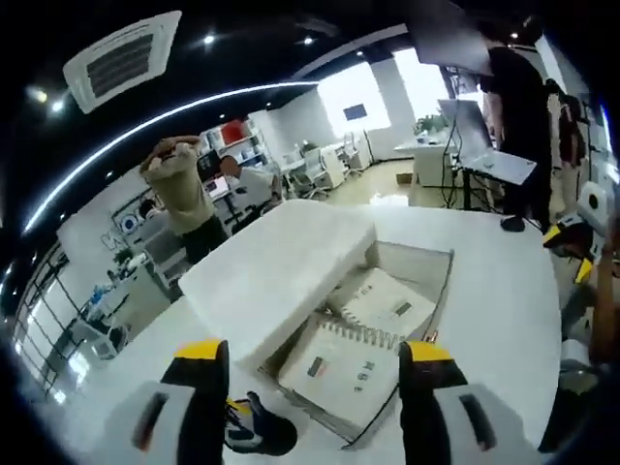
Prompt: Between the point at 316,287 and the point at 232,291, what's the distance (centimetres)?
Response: It's about 8.8cm.

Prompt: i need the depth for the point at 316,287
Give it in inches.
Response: 7.7in.

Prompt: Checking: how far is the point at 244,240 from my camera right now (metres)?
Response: I'd estimate 0.264m.

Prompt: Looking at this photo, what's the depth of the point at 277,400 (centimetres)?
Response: It's about 28.8cm away.

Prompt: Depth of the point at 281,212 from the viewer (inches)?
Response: About 11.9in from the camera.

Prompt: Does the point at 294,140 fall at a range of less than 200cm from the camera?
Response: Nope.

